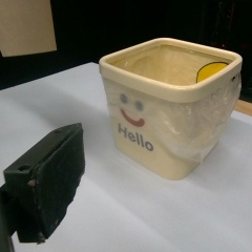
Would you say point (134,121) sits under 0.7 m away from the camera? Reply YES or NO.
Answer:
YES.
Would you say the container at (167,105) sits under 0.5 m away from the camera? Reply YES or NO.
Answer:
YES.
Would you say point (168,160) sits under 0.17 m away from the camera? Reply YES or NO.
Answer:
NO.
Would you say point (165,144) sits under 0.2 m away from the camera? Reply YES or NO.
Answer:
NO.
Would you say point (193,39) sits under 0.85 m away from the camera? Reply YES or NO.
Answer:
NO.
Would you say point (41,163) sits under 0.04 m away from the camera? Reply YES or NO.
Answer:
NO.
